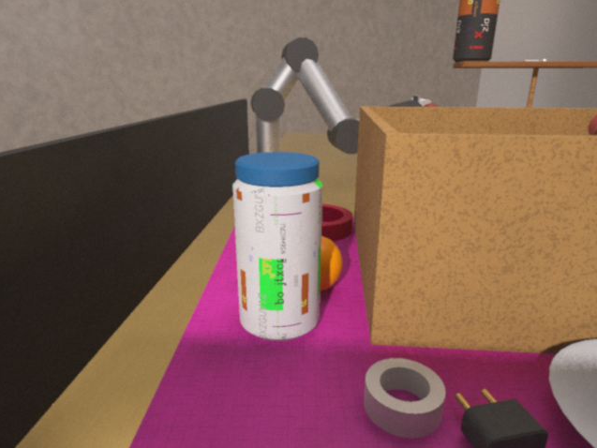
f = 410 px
Report the depth difference of the jar seen at x=278, y=243 with respect to the charger seen at x=500, y=425. Measure in millimetres. Leave out the unit.

72

For my depth test, please say which of the point at x=442, y=131 and the point at x=271, y=139 is the farther object.

point at x=271, y=139

From this vantage point, how far off is the point at x=443, y=159 (millimetres)? Leave out the unit.

279

Which is nearer to us in this shot, the point at x=432, y=112 or the point at x=104, y=404?

point at x=104, y=404

How far into the scene is the point at x=383, y=190, counting from the camera (millimetres)? Leave out the unit.

290

